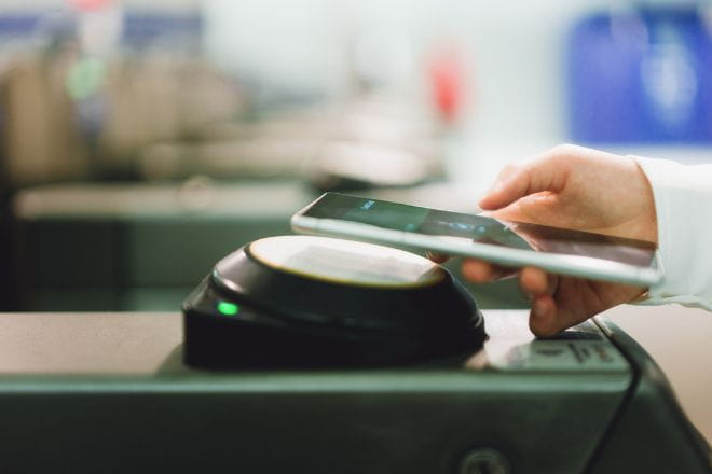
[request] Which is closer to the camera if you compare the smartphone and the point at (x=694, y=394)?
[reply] the smartphone
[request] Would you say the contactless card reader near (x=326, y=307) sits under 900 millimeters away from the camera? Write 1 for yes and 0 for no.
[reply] 1
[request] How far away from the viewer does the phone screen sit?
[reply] around 526 millimeters
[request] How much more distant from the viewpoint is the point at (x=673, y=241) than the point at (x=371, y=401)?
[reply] around 140 millimeters
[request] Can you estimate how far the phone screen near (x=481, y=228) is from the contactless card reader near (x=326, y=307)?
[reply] around 88 millimeters
